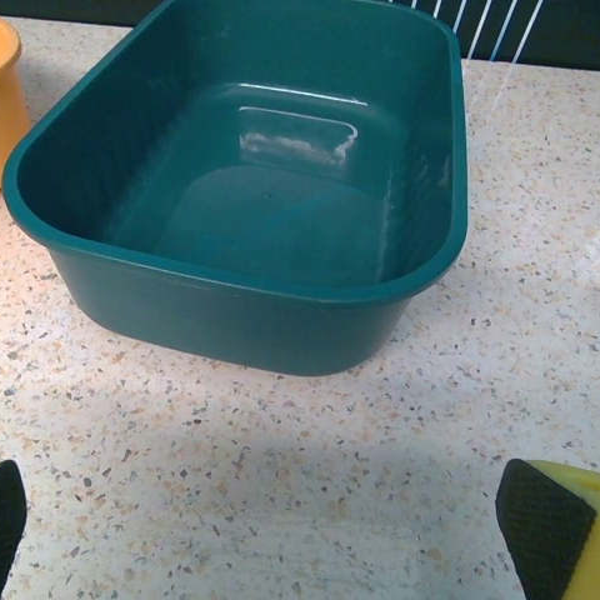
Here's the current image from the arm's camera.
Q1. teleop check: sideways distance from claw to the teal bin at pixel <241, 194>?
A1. 0.8 cm left

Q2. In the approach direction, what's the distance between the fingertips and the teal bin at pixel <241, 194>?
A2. 19.7 cm

